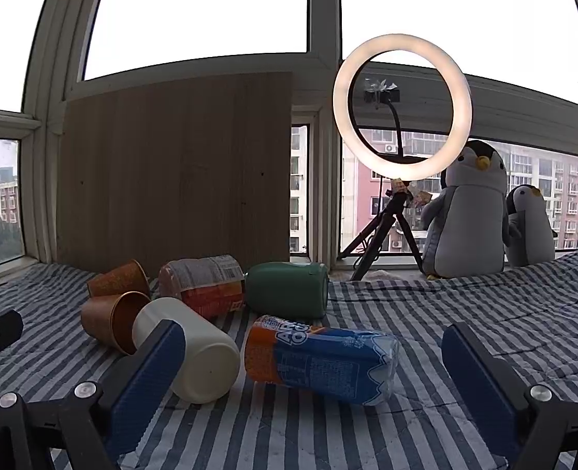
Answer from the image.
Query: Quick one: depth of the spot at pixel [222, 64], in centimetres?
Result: ~59.4 centimetres
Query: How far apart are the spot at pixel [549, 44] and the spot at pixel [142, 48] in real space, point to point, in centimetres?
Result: ~111.8 centimetres
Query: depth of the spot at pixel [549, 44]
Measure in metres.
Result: ~0.571 metres
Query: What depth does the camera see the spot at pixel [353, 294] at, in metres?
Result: ~0.506 metres
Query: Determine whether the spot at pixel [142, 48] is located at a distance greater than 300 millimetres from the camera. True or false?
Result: true
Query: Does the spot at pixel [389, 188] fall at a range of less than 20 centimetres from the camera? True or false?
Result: false
